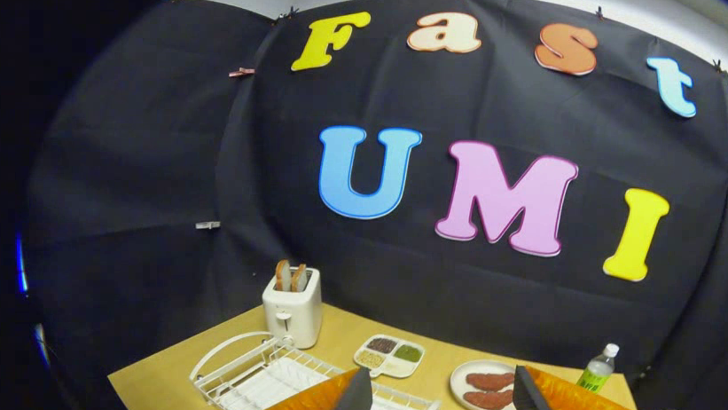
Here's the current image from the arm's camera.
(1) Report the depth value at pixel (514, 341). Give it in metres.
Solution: About 0.668m
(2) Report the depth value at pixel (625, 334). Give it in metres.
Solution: About 0.517m
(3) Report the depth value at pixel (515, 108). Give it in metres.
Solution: About 0.661m
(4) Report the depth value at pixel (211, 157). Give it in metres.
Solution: About 0.985m
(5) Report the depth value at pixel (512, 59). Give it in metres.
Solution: About 0.654m
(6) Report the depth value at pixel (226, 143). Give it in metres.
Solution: About 1.011m
